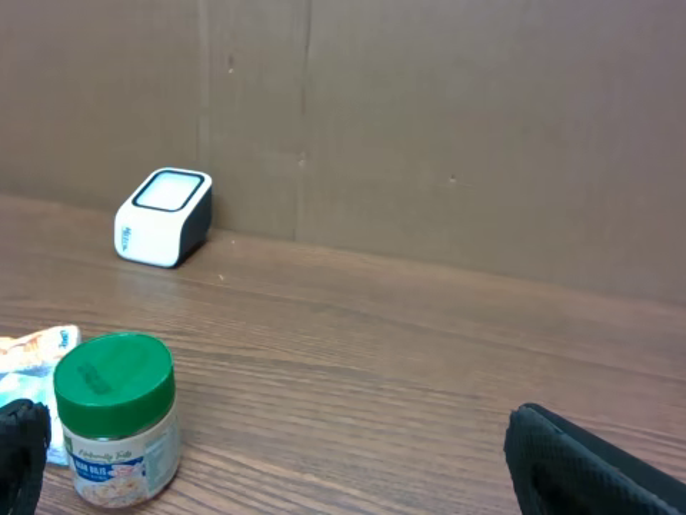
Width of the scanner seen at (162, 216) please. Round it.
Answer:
11 cm
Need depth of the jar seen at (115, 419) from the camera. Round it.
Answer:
24 cm
